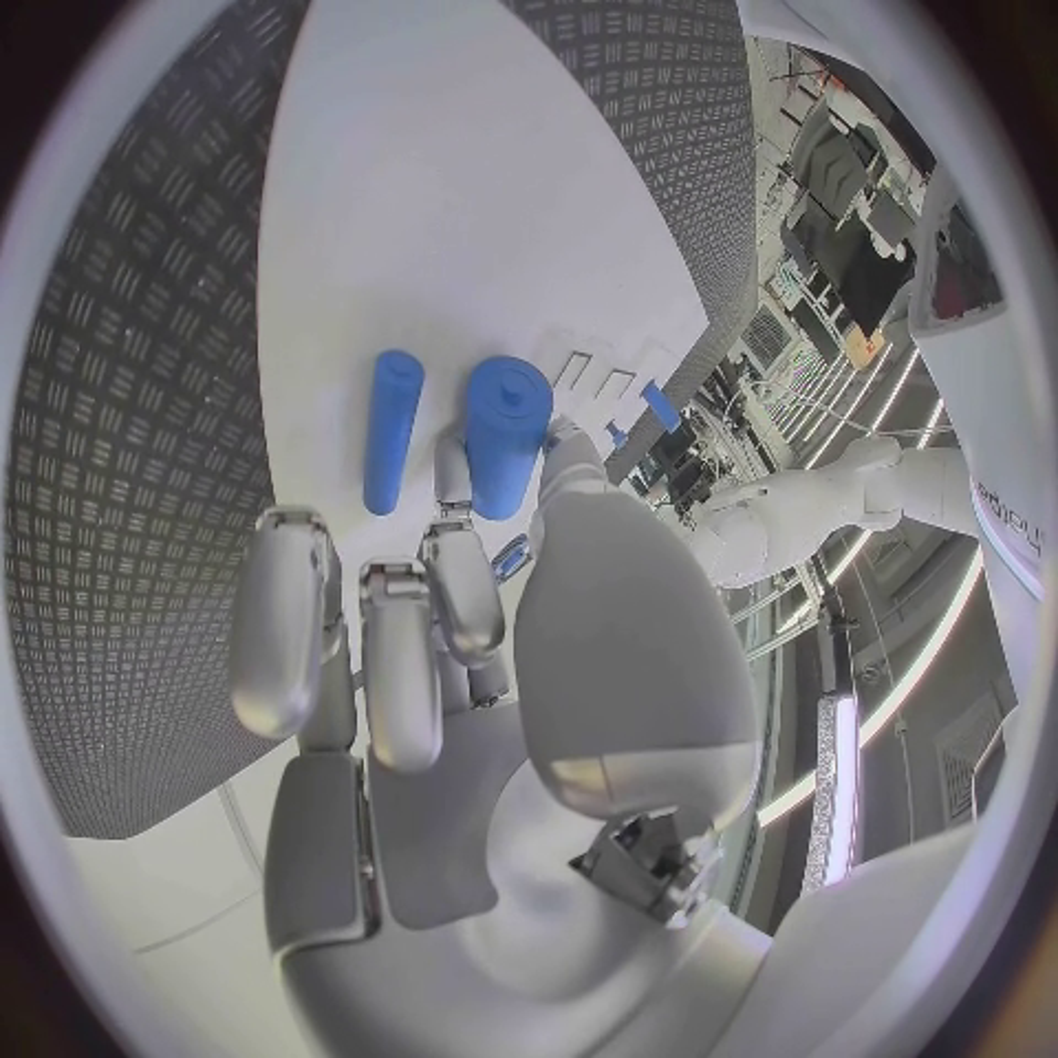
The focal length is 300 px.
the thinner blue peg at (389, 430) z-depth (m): 0.086
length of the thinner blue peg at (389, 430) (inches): 2.1
